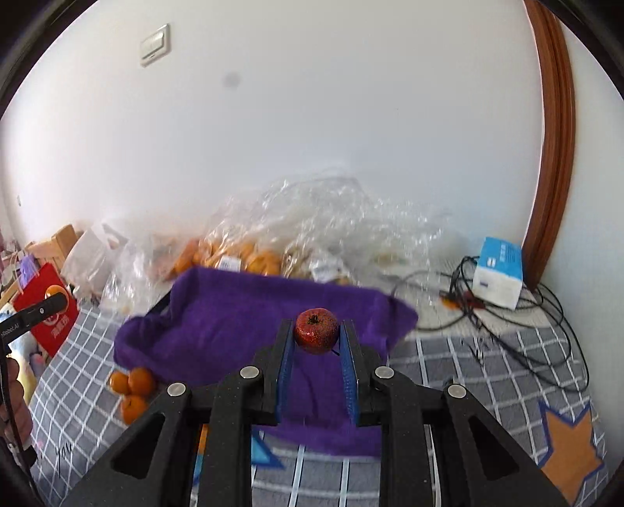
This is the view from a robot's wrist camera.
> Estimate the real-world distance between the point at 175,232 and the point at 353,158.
Close to 44.7 centimeters.
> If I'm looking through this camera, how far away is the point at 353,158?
38.6 centimeters.
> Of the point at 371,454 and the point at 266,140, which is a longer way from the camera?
the point at 266,140
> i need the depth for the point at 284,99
Maybe 34.0 centimeters.
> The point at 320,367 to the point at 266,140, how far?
Looks like 37.8 centimeters.
